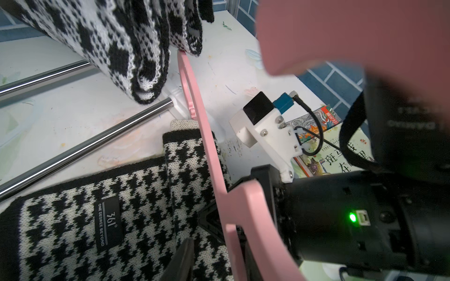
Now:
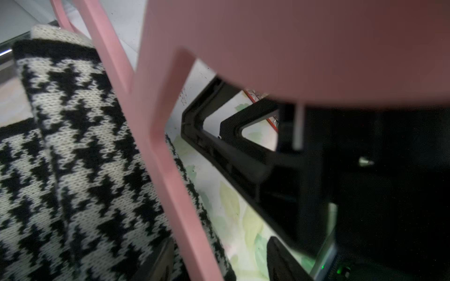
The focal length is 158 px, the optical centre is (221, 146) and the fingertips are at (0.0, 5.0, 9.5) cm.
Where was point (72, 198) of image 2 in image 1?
[179, 222]
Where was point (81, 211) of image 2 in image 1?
[182, 231]
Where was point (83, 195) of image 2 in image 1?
[184, 221]
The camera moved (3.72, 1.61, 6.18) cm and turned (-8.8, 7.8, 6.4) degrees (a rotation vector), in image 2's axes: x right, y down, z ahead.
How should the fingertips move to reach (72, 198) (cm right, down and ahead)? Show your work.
In image 1: (179, 222)
Lens distortion: small
With the camera's turn undone = (179, 222) rotated by (8.8, -7.8, -6.4) degrees = (166, 202)
Shift in x = 166 − 72 = 94 px
Pixels from centre = 166 − 221 = -55 px
Depth = (focal length × move right − pixels from centre × move ahead) ÷ shift = (158 × 3.72 − (-55) × 6.18) ÷ 94 = (587.76 − (-339.9)) ÷ 94 = 927.66 ÷ 94 = 9.9 cm
Right of the camera ≈ -9.3 cm
Down from the camera ≈ 3.0 cm
Offset = (right, down, depth) − fingertips = (-9.3, 3.0, 9.9) − (0.0, 5.0, 9.5) = (-9.3, -2.0, 0.4) cm
Between the fingers? no
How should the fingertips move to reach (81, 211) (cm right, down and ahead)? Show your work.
In image 1: (182, 231)
Lens distortion: small
With the camera's turn undone = (182, 231) rotated by (8.8, -7.8, -6.4) degrees = (170, 209)
Shift in x = 170 − 81 = 89 px
Pixels from centre = 170 − 221 = -51 px
Depth = (focal length × move right − pixels from centre × move ahead) ÷ shift = (158 × 3.72 − (-51) × 6.18) ÷ 89 = (587.76 − (-315.18)) ÷ 89 = 902.94 ÷ 89 = 10.1 cm
Right of the camera ≈ -9.0 cm
Down from the camera ≈ 3.9 cm
Offset = (right, down, depth) − fingertips = (-9.0, 3.9, 10.1) − (0.0, 5.0, 9.5) = (-9.0, -1.1, 0.6) cm
Between the fingers? no
